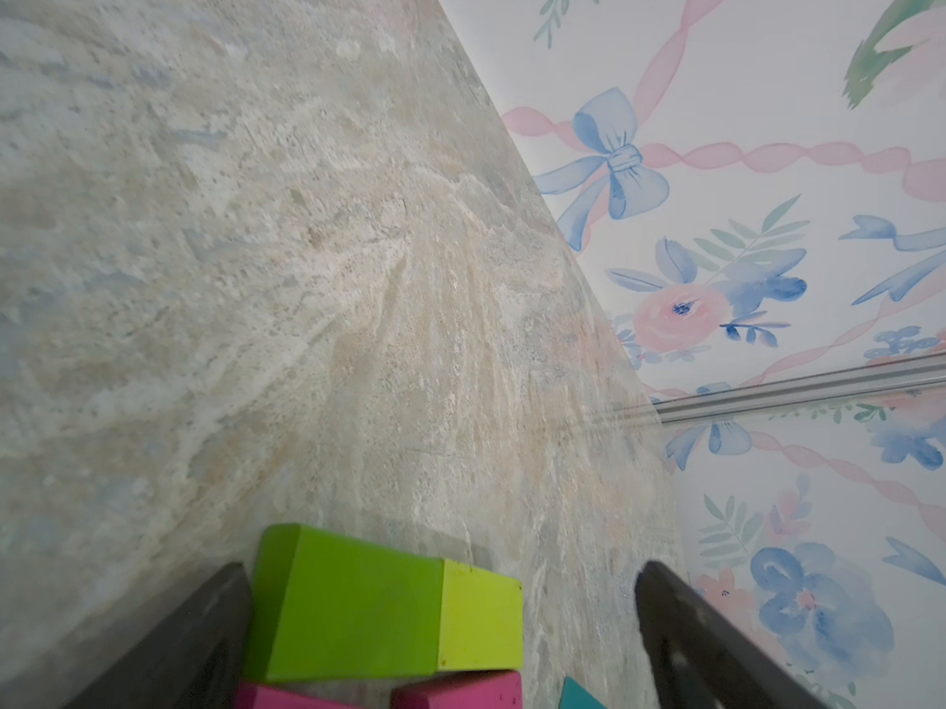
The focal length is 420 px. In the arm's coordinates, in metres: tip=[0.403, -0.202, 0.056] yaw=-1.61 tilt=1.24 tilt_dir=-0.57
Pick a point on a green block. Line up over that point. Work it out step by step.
Green block: at (482, 597)
Spot straight below the gripper: (355, 577)
Gap right in the image ≈ 0.064 m
Gap up in the image ≈ -0.006 m
Image right, in the arm's axes = (cos(yaw), sin(yaw)) = (cos(-1.61), sin(-1.61)) = (-0.039, -0.999)
Image up, in the arm's axes = (-sin(yaw), cos(yaw)) = (0.999, -0.039)
Move = gap right * image right + gap up * image up = 0.064 * (-0.039, -0.999) + (-0.006) * (0.999, -0.039) = (-0.008, -0.064) m
Goal = tip + move = (0.403, -0.202) + (-0.008, -0.064) = (0.395, -0.266) m
Distance to move = sqrt((-0.008)^2 + (-0.064)^2) = 0.064 m
Lined up already (within 0.02 m)? 0.064 >= 0.02, so no
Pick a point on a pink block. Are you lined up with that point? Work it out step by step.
Pink block: at (461, 684)
Spot straight below the gripper: (355, 577)
Gap right in the image ≈ 0.054 m
Gap up in the image ≈ -0.029 m
Image right, in the arm's axes = (cos(yaw), sin(yaw)) = (cos(-1.61), sin(-1.61)) = (-0.039, -0.999)
Image up, in the arm's axes = (-sin(yaw), cos(yaw)) = (0.999, -0.039)
Move = gap right * image right + gap up * image up = 0.054 * (-0.039, -0.999) + (-0.029) * (0.999, -0.039) = (-0.031, -0.053) m
Goal = tip + move = (0.403, -0.202) + (-0.031, -0.053) = (0.372, -0.255) m
Distance to move = sqrt((-0.031)^2 + (-0.053)^2) = 0.061 m
Lined up (within 0.02 m)? 0.061 >= 0.02, so no
